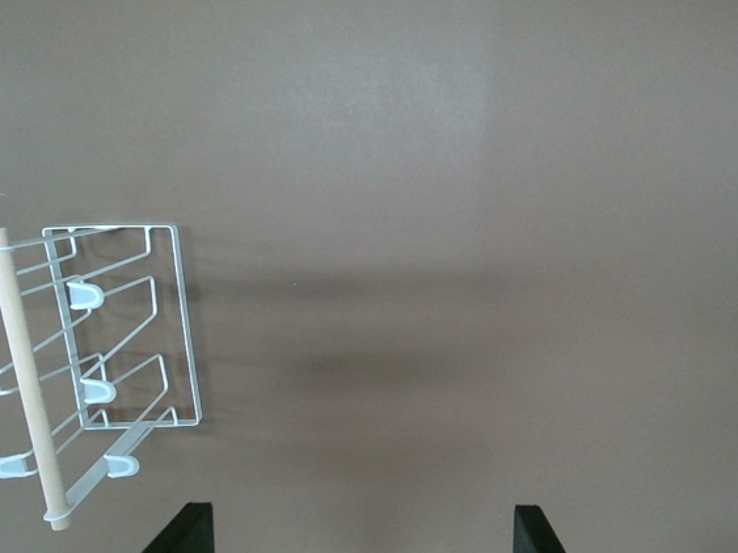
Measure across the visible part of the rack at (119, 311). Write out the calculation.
True size ≈ 26.4 cm
Edges: (81, 225), (92, 489)
Size in pixels = √((92 - 81)² + (489 - 225)²) = 264 px
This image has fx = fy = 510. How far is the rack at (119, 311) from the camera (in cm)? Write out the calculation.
Distance from the camera = focal length · true size / size in pixels = 510 · 26.4 / 264 = 51.0 cm
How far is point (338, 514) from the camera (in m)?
0.632
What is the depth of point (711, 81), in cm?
49.9
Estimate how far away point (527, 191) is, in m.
0.524
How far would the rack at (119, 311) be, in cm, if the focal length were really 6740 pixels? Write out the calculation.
Distance from the camera = focal length · true size / size in pixels = 6740 · 26.4 / 264 = 674.0 cm
